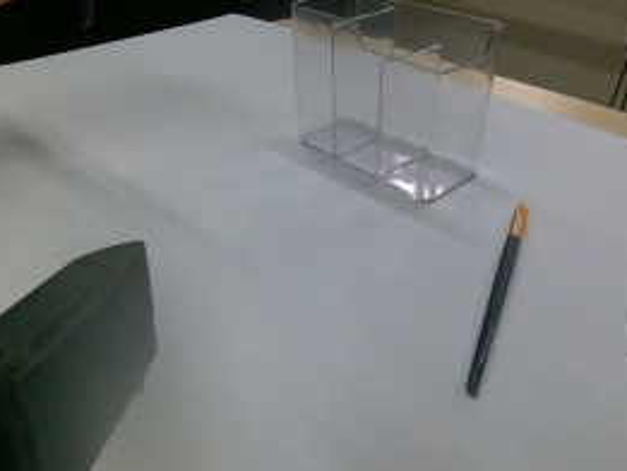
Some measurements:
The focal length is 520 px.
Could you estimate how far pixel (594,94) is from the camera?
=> 1.411 metres
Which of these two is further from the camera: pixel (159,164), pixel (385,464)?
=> Pixel (159,164)
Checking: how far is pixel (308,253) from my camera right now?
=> 0.292 metres
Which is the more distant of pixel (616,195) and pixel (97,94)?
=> Pixel (97,94)
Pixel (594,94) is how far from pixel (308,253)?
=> 1.432 metres
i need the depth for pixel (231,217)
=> 0.323 metres
